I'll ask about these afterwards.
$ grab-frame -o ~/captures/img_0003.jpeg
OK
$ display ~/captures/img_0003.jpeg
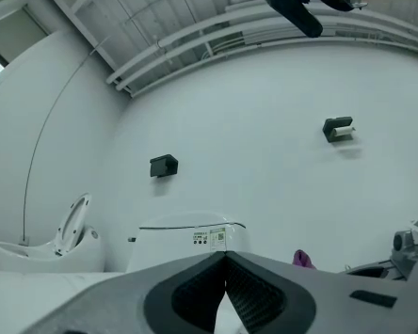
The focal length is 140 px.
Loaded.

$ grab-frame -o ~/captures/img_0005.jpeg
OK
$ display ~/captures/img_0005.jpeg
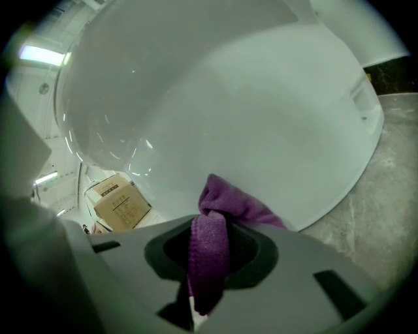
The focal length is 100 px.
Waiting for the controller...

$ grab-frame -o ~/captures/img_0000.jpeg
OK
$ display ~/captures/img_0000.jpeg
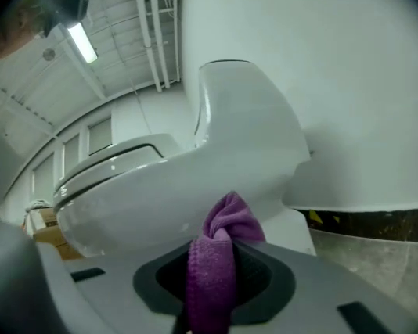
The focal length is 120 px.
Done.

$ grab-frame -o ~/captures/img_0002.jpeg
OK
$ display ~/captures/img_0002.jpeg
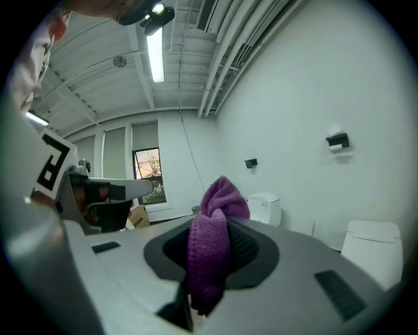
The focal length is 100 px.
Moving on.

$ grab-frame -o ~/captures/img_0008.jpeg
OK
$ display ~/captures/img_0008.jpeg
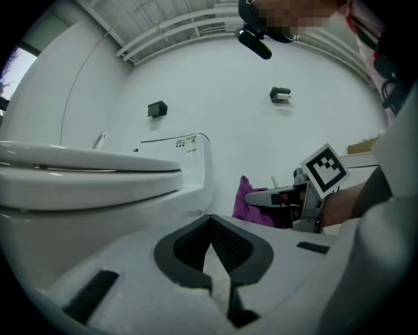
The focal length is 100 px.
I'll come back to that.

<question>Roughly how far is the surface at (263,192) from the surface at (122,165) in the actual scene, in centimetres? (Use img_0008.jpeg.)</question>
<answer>22.3 centimetres.</answer>
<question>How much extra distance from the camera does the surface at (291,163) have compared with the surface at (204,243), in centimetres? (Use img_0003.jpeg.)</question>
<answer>32.8 centimetres.</answer>
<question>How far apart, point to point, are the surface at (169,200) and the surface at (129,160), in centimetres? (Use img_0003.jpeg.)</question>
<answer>70.5 centimetres.</answer>
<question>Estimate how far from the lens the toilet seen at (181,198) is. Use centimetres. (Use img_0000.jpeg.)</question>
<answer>15.2 centimetres.</answer>
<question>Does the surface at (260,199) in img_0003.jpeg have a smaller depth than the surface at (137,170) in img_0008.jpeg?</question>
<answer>No.</answer>
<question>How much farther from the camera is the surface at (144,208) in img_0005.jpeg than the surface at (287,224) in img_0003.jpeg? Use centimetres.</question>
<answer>54.0 centimetres.</answer>
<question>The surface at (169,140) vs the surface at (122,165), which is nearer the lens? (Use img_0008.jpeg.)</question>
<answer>The surface at (122,165).</answer>
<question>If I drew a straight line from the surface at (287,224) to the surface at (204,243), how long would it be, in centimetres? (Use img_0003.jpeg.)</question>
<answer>42.1 centimetres.</answer>
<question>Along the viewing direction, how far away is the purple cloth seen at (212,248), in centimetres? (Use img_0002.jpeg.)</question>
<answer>6.5 centimetres.</answer>
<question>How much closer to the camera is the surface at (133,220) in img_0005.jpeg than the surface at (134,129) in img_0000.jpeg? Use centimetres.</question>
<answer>105.4 centimetres.</answer>
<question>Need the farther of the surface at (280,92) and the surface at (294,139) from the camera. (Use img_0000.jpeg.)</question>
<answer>The surface at (280,92).</answer>
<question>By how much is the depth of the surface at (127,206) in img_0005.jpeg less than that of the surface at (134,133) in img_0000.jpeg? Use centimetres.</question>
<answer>100.5 centimetres.</answer>
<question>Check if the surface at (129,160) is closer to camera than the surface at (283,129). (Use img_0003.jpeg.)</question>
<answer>No.</answer>
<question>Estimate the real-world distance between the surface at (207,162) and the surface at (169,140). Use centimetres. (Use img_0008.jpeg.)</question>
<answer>22.0 centimetres.</answer>
